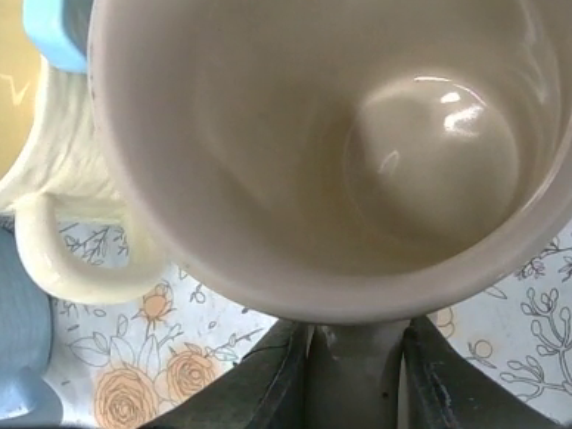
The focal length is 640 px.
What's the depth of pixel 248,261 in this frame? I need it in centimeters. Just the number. 11.4
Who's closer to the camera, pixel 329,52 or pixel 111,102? pixel 111,102
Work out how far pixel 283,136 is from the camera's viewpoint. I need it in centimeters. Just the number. 14.8
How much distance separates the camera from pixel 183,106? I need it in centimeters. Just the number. 12.9
